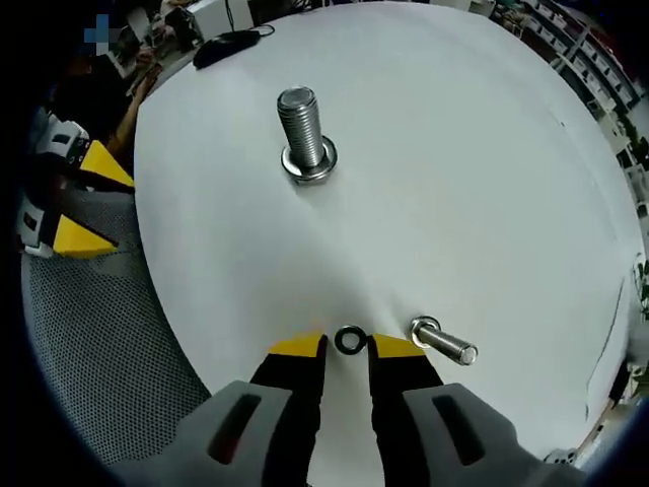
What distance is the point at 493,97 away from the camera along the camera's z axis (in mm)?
168

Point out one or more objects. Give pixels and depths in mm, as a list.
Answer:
- white tabletop [487, 183]: 142 mm
- slim threaded stud [443, 343]: 78 mm
- thick bolt [305, 136]: 104 mm
- small washer [350, 339]: 123 mm

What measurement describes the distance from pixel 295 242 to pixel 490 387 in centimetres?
19.1

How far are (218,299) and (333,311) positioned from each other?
8.0cm

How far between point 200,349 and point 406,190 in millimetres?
192

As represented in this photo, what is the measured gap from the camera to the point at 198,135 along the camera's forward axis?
0.530ft

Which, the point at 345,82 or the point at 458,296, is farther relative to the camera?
the point at 345,82

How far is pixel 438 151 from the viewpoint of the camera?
148 millimetres

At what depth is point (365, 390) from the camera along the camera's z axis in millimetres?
115

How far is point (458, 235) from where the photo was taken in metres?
0.13

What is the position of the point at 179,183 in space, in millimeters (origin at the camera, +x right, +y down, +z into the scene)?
(-143, -54, 150)

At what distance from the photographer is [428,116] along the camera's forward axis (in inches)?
6.16

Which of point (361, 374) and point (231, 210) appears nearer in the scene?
point (361, 374)

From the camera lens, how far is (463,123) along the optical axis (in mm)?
156

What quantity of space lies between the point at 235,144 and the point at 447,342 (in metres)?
0.20

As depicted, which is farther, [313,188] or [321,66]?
[321,66]

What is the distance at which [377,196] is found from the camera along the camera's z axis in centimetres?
14.1

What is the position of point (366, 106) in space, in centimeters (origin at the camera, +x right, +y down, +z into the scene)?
(2.6, -12.0, 15.9)
